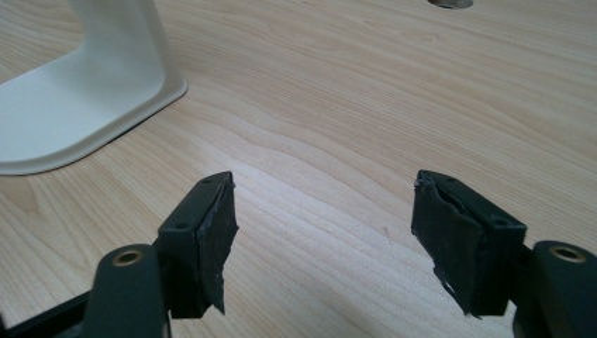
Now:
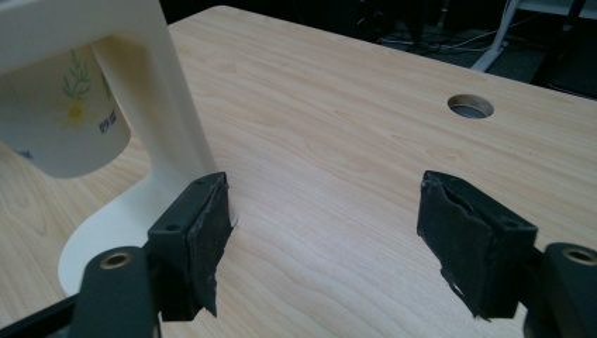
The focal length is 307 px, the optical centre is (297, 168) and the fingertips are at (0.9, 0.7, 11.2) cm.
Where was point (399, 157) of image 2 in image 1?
[371, 38]
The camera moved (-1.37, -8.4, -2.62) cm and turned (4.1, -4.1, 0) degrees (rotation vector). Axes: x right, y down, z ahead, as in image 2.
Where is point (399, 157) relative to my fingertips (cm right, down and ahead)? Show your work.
In image 1: (371, 38)
Lens distortion: small
Corrected for the turn = (371, 38) rotated by (-4.1, 4.1, 0) degrees = (392, 61)
Disparity in y = 61 - 157 = -96 px
Pixels from centre = 61 - 168 = -107 px
Depth = (focal length * move down - pixels from centre * move ahead) / disparity = (307 * (-8.4) - (-107) * (-2.62)) / (-96) = (-2578.8 - 280.34) / (-96) = -2859.14 / (-96) = 29.8 cm
Right of the camera = (x - centre x) * depth / focal length = (399 - 297) * 29.8 / 307 = 9.9 cm
Down from the camera = (y - centre y) * depth / focal length = (157 - 168) * 29.8 / 307 = -1.1 cm
From the fingertips = (right, down, depth) - fingertips = (9.9, -1.1, 29.8) - (0.9, 0.7, 11.2) = (9.0, -1.8, 18.6) cm
Is that point where the fingertips would close? no
